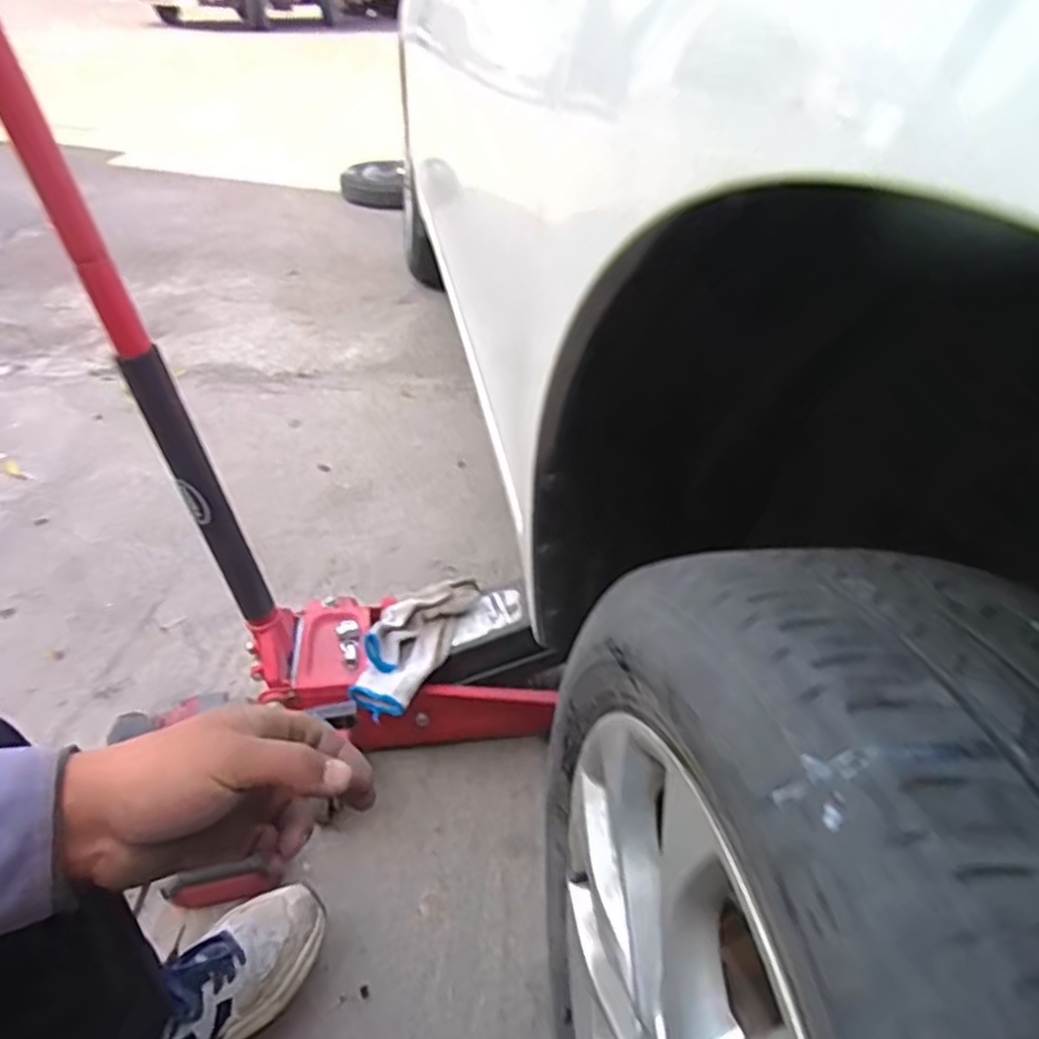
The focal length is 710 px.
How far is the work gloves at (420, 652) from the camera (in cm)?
91.9
